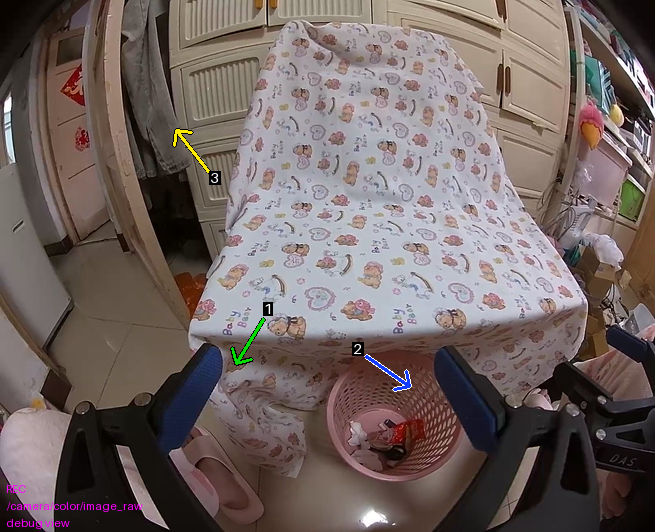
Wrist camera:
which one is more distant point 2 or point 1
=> Point 2
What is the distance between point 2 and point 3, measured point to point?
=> 80.7 cm
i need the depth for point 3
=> 46.6 cm
